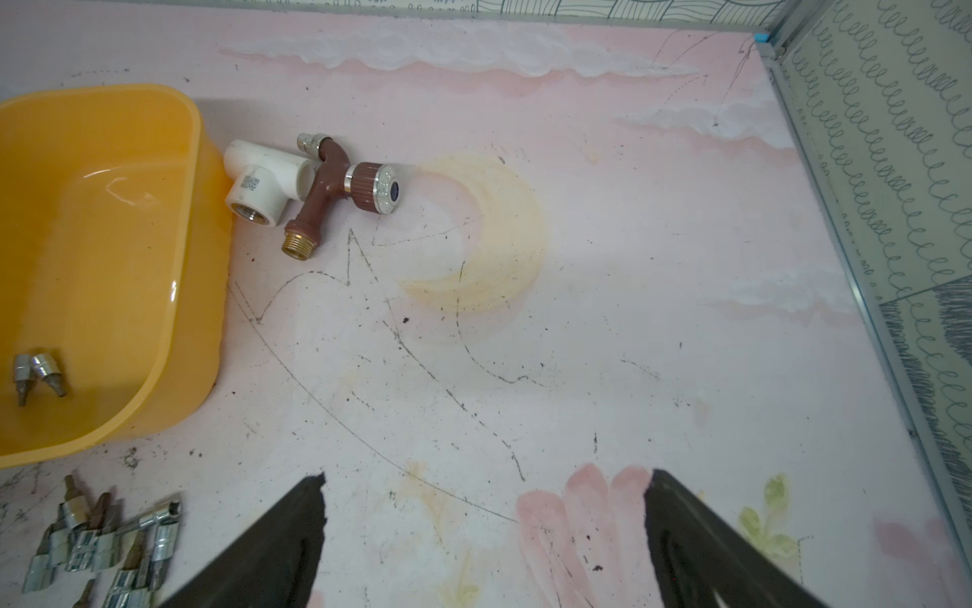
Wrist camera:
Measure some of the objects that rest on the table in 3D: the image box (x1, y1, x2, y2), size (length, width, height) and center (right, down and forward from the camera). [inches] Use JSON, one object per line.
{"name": "brown faucet", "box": [282, 133, 399, 261], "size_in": [4.2, 3.5, 1.5], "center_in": [-4.7, -3.5, 11.2]}
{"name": "white pipe fitting", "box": [224, 140, 315, 226], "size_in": [2.5, 2.2, 1.5], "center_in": [-7.1, -3.4, 11.0]}

